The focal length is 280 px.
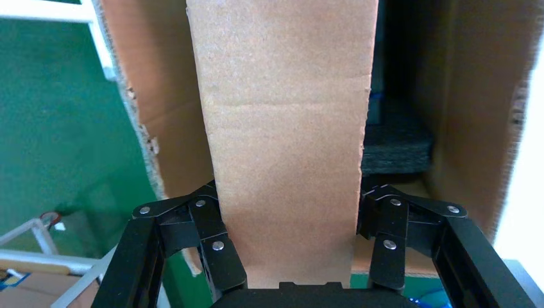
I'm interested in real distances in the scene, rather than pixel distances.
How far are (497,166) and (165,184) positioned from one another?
265 millimetres

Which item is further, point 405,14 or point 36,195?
point 36,195

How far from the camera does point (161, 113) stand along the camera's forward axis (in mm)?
248

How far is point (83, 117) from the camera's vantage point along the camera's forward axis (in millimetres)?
1417

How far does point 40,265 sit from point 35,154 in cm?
74.9

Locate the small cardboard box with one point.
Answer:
(285,128)

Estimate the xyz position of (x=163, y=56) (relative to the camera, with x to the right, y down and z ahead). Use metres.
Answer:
(-0.099, -0.092, 0.252)

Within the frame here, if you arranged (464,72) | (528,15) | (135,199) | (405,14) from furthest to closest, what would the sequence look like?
(135,199) → (405,14) → (464,72) → (528,15)

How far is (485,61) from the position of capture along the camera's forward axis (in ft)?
0.700

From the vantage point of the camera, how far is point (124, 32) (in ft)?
0.680

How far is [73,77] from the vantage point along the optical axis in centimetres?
132.1

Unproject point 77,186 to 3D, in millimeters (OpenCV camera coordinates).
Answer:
(-1158, 173, 1646)

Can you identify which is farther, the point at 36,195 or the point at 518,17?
the point at 36,195

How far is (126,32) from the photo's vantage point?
0.209 m

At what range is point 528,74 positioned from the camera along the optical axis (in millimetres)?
168

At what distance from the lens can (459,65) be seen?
0.258 m

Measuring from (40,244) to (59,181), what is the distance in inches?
14.73

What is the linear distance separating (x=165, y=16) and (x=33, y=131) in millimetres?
1764
